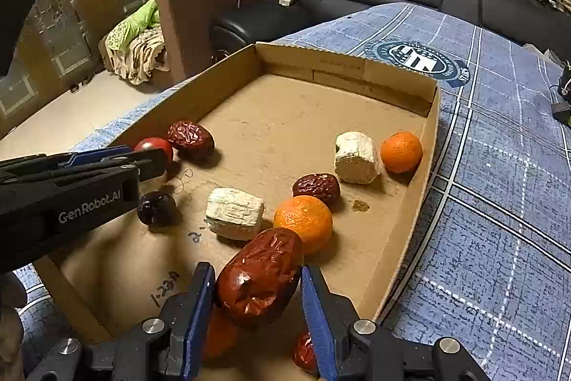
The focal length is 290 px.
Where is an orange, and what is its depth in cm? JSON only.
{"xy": [305, 215], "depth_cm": 14.9}
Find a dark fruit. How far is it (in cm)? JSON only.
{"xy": [158, 211], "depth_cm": 18.0}
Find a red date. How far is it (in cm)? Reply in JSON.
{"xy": [194, 144], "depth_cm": 21.3}
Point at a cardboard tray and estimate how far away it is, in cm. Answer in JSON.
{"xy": [274, 108], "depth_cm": 26.4}
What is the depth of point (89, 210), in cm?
9.4
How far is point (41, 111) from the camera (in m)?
2.35
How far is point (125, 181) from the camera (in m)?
0.11
